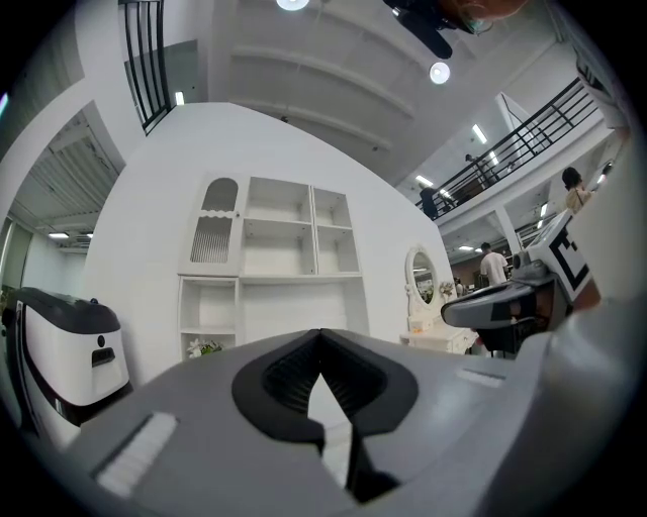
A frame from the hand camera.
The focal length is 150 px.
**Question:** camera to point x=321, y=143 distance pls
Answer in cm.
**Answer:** I'd estimate 167.9cm.

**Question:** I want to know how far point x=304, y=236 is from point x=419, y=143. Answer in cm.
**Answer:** roughly 587.2cm

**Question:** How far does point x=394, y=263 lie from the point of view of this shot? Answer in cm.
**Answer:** Maybe 142.4cm.

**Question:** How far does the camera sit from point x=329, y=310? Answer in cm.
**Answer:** Close to 102.7cm.

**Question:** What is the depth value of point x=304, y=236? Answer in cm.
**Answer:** It's 101.5cm away.

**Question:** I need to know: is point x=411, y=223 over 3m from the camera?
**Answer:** no

